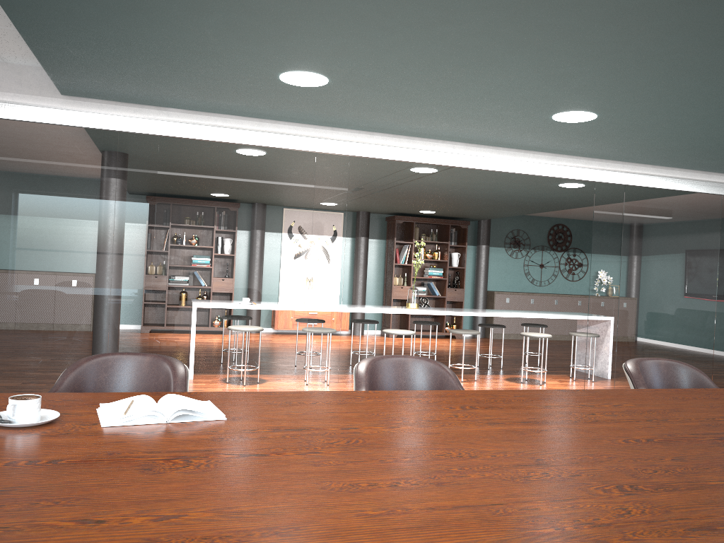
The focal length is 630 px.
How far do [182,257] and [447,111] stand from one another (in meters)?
1.91

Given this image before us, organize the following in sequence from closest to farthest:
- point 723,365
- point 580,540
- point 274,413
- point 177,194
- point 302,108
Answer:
point 580,540 → point 274,413 → point 302,108 → point 177,194 → point 723,365

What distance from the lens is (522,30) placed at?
7.85 feet

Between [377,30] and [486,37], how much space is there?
43 cm

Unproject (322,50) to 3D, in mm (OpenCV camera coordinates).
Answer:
(-174, -961, 2728)

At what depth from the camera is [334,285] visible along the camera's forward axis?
4370 mm

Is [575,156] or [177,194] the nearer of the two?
[177,194]

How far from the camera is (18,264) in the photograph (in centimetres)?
379

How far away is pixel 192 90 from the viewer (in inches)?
137

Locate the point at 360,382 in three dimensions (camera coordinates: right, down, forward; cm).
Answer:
(0, 40, 224)

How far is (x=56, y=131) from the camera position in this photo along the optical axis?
12.6 feet

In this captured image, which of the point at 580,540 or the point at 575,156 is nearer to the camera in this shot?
the point at 580,540

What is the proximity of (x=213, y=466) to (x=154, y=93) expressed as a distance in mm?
2923

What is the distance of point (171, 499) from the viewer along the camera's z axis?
1008 mm

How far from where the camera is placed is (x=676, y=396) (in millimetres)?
2168

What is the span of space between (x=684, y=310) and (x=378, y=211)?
5663 mm

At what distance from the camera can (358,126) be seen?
4164 mm

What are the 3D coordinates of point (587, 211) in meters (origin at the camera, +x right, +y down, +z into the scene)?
(3.72, -0.98, 10.32)

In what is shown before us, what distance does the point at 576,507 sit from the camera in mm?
1066

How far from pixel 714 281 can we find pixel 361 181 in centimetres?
348

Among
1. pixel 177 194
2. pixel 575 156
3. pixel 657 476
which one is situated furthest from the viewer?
pixel 575 156

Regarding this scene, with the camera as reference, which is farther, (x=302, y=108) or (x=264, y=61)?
(x=302, y=108)

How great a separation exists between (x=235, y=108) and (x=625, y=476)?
3.22 metres
